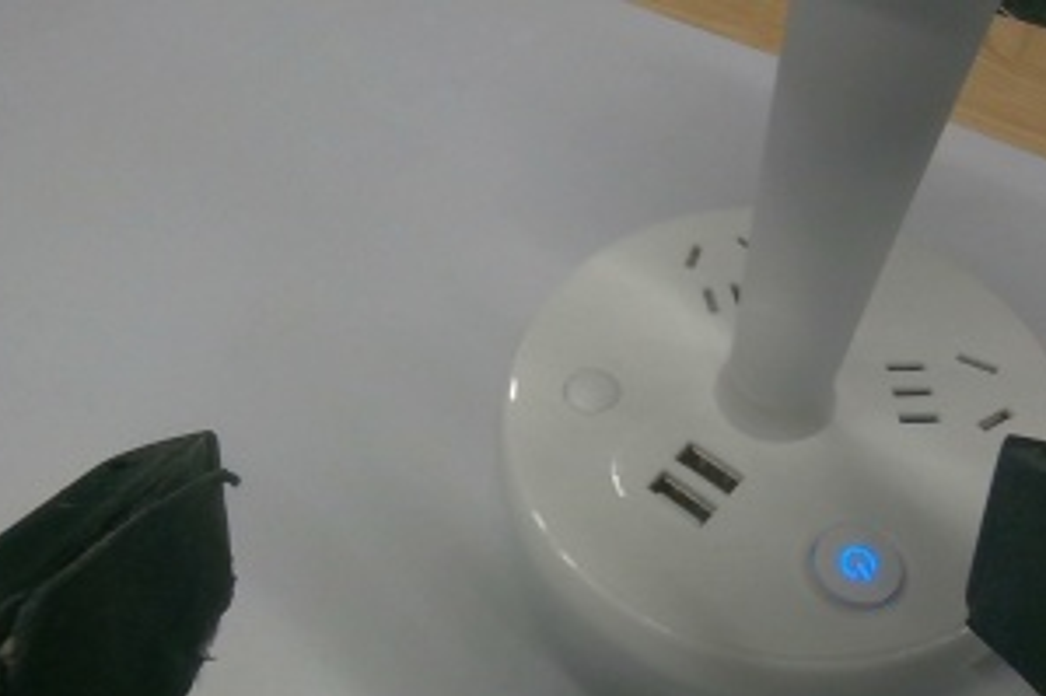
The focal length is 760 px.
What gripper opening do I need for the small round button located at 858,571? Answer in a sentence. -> To fit around the small round button located at 858,571, the fingers should spread 1.5 cm.
